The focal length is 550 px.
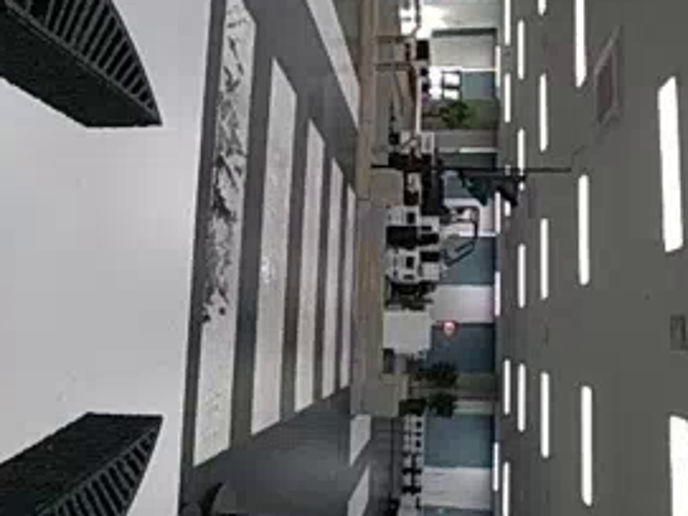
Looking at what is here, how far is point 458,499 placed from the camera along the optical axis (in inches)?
530.22

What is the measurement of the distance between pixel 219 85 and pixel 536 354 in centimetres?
781.9

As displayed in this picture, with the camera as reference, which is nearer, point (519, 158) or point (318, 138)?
point (318, 138)

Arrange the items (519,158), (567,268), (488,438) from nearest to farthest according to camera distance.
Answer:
(567,268)
(519,158)
(488,438)

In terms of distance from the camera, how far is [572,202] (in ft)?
22.403

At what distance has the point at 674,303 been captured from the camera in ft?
12.609

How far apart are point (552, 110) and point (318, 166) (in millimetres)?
4981

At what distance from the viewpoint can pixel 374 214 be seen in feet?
24.982

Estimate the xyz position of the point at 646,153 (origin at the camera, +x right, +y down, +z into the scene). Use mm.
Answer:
(2485, -857, 4457)

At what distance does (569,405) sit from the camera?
22.205ft

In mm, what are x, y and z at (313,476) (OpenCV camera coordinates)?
(-253, 1838, 4605)

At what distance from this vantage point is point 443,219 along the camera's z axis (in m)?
10.823

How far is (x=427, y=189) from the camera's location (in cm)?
1007.4

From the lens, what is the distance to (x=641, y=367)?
4.434 metres

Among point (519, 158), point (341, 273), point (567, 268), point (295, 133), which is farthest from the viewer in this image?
point (519, 158)

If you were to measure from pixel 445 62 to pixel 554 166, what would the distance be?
6570 millimetres

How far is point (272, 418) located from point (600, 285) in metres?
3.832

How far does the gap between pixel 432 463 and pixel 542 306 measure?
271.25 inches

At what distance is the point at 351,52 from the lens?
6.296 metres

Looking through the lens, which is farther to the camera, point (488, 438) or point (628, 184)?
point (488, 438)

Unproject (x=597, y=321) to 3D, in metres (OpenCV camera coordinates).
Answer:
(2.650, 0.663, 5.653)

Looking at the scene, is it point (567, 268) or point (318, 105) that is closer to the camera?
point (318, 105)

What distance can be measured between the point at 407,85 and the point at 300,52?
7.234 m
